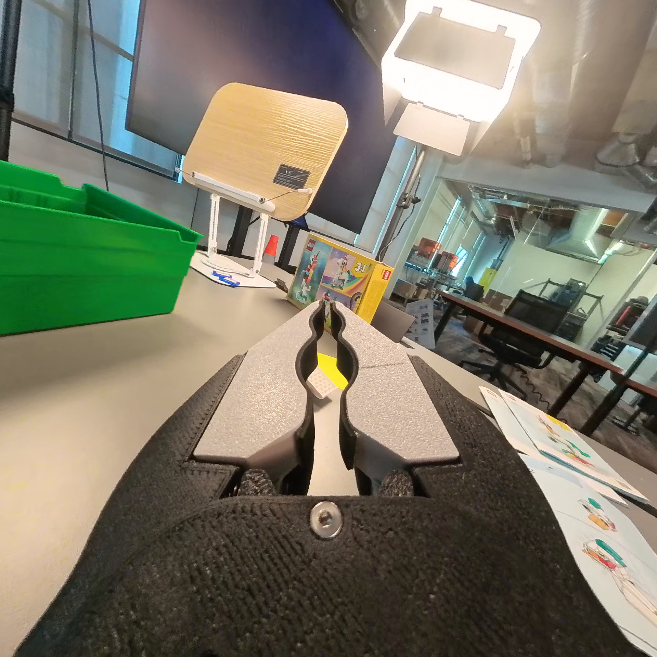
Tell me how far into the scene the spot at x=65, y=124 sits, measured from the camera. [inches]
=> About 76.5in.
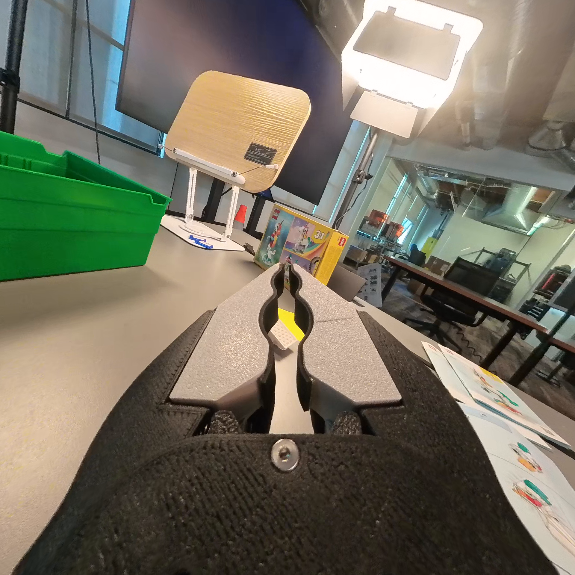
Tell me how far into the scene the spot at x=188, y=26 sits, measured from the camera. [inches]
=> About 44.6in.
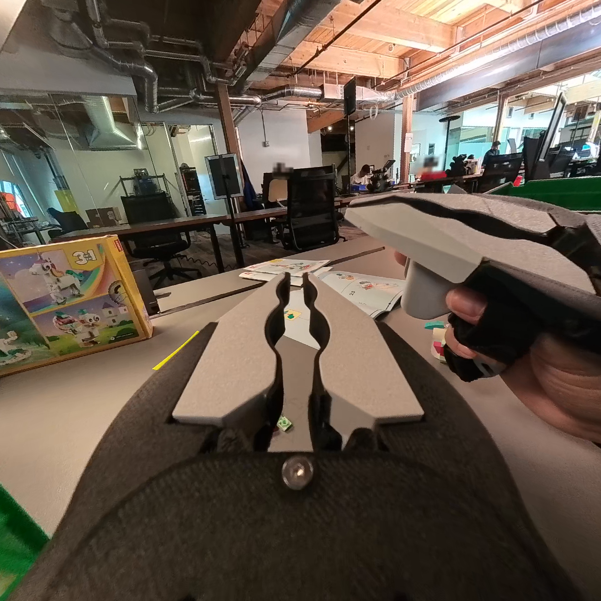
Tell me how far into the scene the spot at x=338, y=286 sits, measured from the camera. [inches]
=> About 17.0in.
